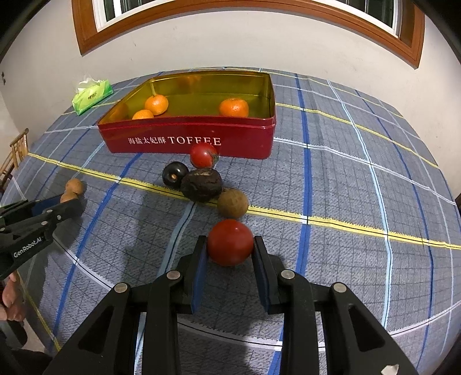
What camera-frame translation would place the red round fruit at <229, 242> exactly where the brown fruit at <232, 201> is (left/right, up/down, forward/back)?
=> Right 0.3 cm, up 2.4 cm, forward 3.6 cm
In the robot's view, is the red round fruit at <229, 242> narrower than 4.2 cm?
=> Yep
